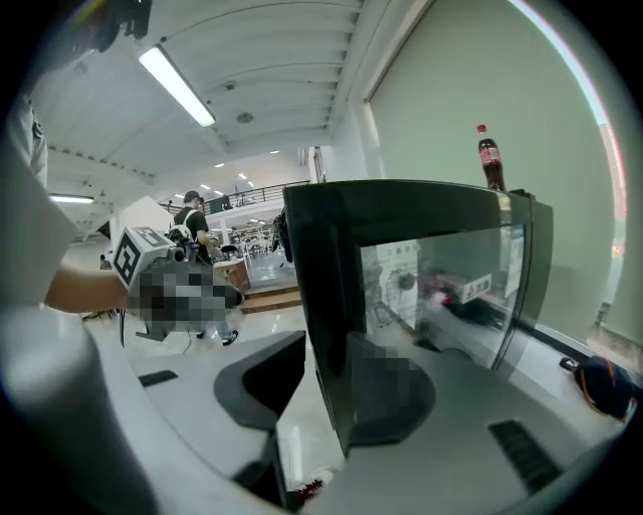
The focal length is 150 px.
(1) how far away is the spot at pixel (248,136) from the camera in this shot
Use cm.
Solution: 203.7 cm.
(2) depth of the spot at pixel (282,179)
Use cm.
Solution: The camera is 664.9 cm from the spot at pixel (282,179).
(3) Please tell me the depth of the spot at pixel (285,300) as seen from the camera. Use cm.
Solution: Its depth is about 224.8 cm.
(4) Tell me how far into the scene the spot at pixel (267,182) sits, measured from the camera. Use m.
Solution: The depth is 6.586 m.
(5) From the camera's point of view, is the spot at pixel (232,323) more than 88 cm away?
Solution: yes
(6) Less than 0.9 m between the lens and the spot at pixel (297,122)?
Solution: no
